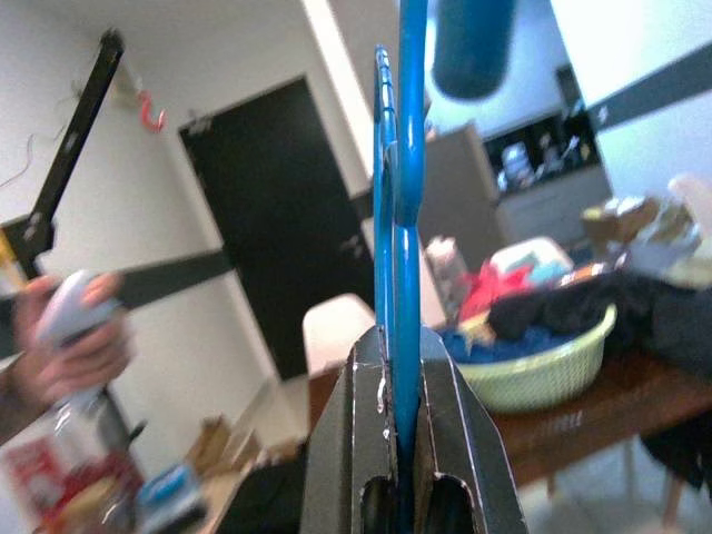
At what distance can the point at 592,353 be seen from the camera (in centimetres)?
54.9

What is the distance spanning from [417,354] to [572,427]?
53.2cm

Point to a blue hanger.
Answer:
(409,167)

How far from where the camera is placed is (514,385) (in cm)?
54.2

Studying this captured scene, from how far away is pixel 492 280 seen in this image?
1022 mm

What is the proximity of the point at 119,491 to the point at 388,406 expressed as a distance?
2.550ft

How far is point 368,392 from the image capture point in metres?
0.08

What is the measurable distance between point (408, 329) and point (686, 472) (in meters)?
1.05

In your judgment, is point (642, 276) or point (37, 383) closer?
point (37, 383)

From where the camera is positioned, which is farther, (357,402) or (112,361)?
(112,361)

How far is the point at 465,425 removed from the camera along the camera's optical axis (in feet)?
0.24

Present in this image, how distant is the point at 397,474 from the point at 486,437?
0.050 ft

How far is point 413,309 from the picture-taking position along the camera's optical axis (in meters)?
0.08

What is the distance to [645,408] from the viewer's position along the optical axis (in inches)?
20.57

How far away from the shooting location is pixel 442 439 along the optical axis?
0.07 m

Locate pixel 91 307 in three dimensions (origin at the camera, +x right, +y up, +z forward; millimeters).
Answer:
(-203, -32, 343)

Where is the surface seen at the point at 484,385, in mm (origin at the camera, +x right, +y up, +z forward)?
(159, -150, 558)

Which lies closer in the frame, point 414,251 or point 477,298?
point 414,251
